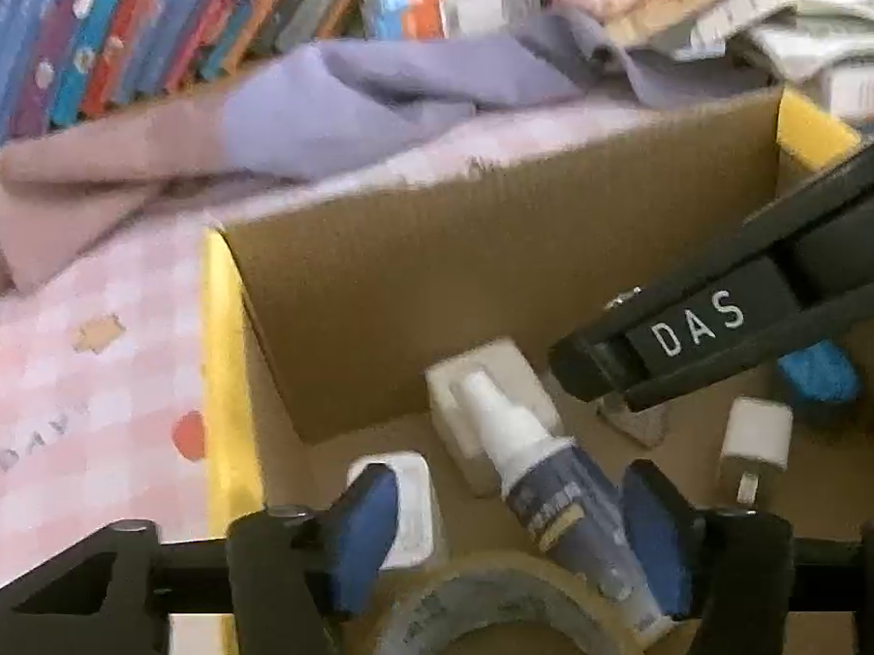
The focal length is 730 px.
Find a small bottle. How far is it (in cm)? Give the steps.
Pixel: (555, 490)
Edges: (528, 531), (605, 476)
Apparent span = √((605 − 528)² + (531 − 476)²) = 95 px
Actual span ≈ 3.1 cm
Depth = focal length × actual span ÷ apparent span = 730 × 3.1 ÷ 95 = 23.8 cm
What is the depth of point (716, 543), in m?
0.093
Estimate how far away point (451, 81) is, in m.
0.528
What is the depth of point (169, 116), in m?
0.452
